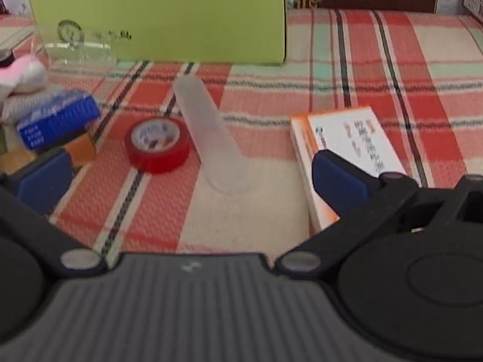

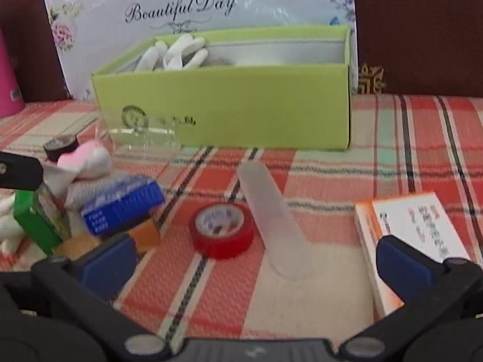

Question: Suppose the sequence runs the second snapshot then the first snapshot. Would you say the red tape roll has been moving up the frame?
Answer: yes

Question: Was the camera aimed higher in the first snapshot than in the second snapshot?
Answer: no

